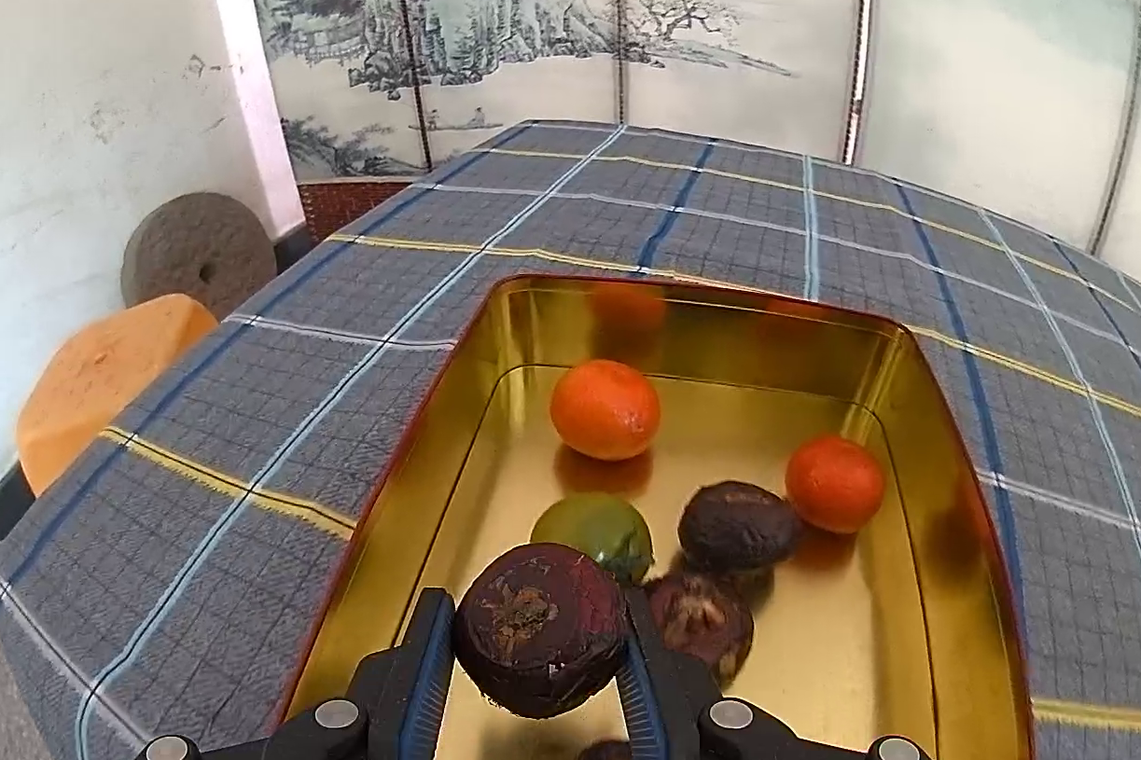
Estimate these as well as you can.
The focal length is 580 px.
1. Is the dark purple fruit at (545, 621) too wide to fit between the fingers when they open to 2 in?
no
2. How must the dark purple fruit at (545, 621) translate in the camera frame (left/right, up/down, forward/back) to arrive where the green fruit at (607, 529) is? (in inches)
0.8 right, then 0.4 up, then 2.1 forward
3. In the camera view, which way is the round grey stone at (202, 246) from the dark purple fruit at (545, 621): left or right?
left
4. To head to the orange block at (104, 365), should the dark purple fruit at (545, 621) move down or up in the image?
up
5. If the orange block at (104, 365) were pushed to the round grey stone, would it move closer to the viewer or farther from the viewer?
farther
